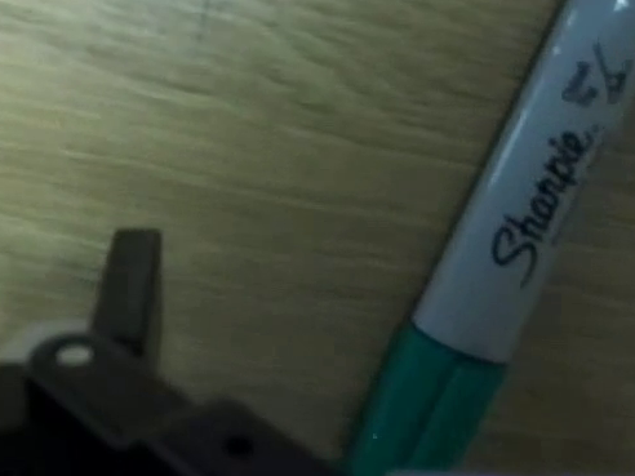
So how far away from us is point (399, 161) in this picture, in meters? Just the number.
0.201
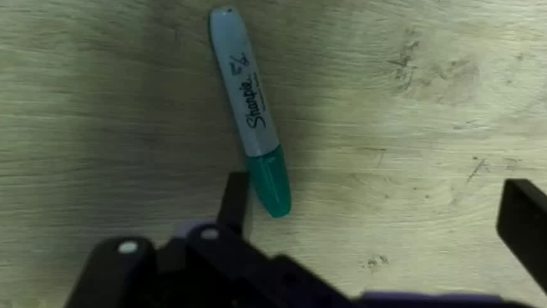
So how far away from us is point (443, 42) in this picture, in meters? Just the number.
0.299
